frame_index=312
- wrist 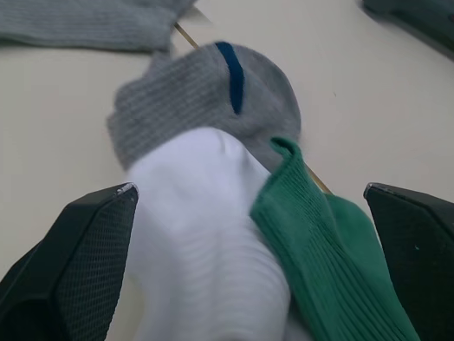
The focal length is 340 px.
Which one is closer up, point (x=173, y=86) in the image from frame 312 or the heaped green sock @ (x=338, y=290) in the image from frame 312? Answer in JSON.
{"estimate": "heaped green sock @ (x=338, y=290) in the image from frame 312"}
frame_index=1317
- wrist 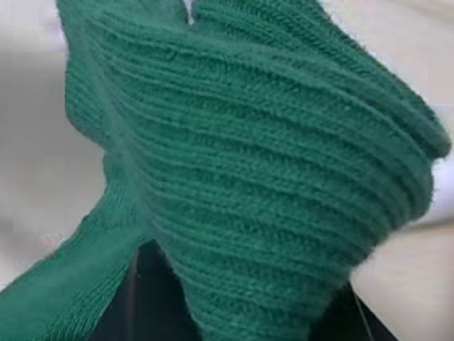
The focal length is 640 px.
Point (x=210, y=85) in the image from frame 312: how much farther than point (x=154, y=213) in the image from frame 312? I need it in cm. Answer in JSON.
{"estimate_cm": 4.5}
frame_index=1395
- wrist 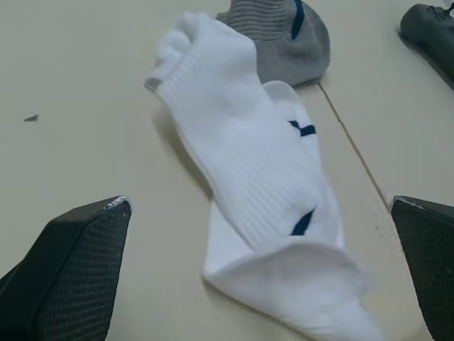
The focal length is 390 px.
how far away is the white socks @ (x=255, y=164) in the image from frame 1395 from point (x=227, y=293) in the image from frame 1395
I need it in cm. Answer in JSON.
{"estimate_cm": 7.5}
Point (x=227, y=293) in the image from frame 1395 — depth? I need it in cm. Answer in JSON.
{"estimate_cm": 18.2}
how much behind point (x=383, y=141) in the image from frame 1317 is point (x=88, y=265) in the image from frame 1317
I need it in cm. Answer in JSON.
{"estimate_cm": 4.1}
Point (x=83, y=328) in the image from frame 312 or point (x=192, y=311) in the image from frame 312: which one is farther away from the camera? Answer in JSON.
{"estimate": "point (x=192, y=311) in the image from frame 312"}
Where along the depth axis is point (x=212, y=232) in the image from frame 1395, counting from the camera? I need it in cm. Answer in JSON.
{"estimate_cm": 20.6}
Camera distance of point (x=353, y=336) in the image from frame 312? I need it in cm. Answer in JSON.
{"estimate_cm": 10.2}
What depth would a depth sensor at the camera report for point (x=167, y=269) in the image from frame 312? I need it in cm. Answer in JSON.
{"estimate_cm": 10.8}
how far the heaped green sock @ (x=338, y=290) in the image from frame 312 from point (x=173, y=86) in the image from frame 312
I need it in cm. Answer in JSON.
{"estimate_cm": 10.6}
